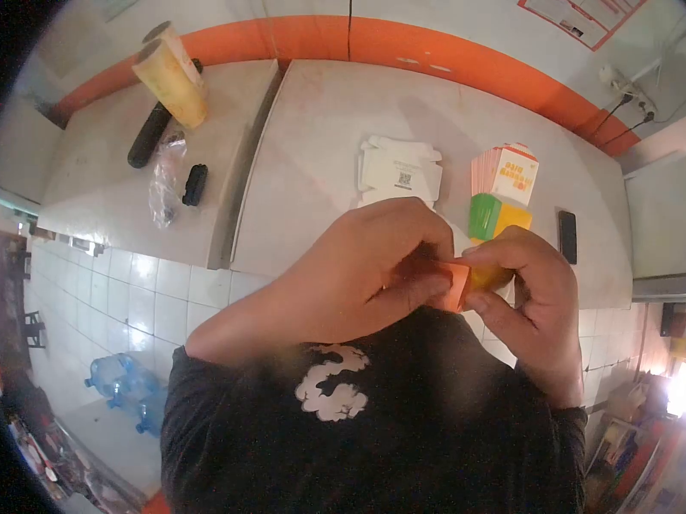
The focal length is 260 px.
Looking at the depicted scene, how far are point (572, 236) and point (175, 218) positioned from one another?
1155 millimetres

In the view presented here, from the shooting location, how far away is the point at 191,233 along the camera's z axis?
23.78 inches

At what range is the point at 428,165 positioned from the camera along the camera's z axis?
59.4 cm

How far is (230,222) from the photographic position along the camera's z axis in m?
0.657

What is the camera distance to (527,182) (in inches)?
18.54

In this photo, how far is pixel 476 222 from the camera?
0.547 m

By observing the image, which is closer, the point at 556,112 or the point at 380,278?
the point at 380,278

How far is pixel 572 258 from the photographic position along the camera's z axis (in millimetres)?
585

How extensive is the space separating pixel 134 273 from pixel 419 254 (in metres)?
2.105

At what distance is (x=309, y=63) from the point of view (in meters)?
0.679

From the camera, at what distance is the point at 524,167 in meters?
0.459

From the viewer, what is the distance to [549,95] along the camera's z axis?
60.8 centimetres

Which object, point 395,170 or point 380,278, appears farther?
point 395,170

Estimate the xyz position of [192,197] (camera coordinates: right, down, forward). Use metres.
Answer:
(-0.403, -0.156, 0.600)

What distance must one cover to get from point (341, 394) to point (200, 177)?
63.9cm

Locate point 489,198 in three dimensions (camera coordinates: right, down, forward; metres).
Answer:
(0.318, -0.131, 0.503)

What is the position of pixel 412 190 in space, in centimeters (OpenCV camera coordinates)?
(16.1, -15.5, 58.6)

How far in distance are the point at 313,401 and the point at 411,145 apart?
60.7cm

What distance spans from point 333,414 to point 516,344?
15.2 cm

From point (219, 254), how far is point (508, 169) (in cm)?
72.7
